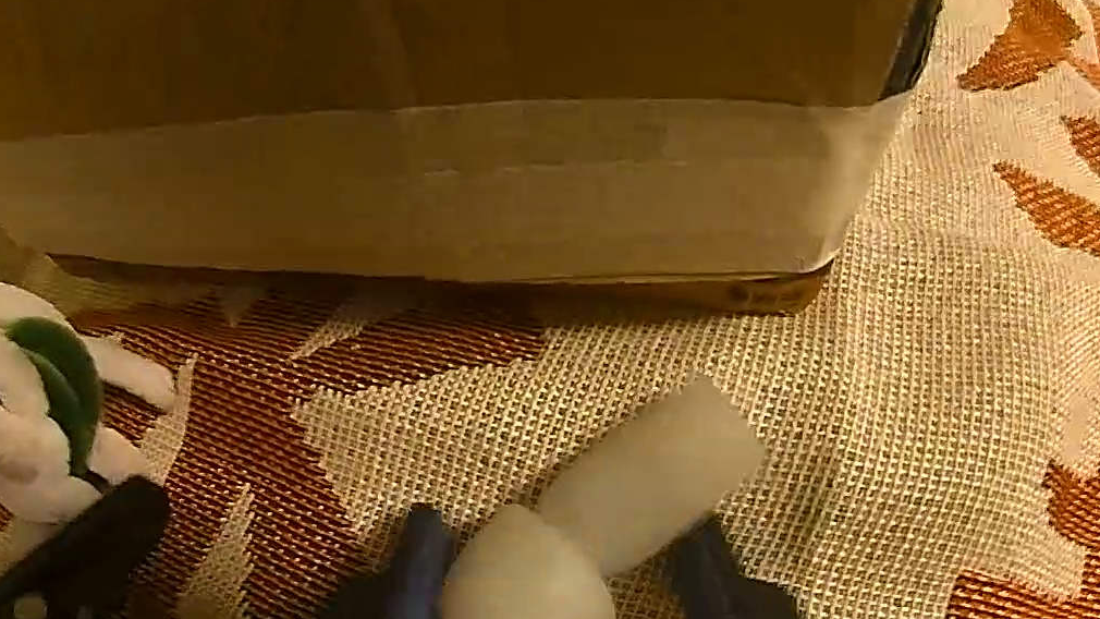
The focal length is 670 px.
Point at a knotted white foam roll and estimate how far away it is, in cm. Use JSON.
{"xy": [658, 472], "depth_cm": 10.7}
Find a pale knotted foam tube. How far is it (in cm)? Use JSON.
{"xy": [524, 595], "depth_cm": 9.6}
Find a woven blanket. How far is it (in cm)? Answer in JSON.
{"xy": [1094, 423], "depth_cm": 11.5}
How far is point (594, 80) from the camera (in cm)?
7.8
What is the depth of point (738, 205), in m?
0.10
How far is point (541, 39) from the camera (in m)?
0.07
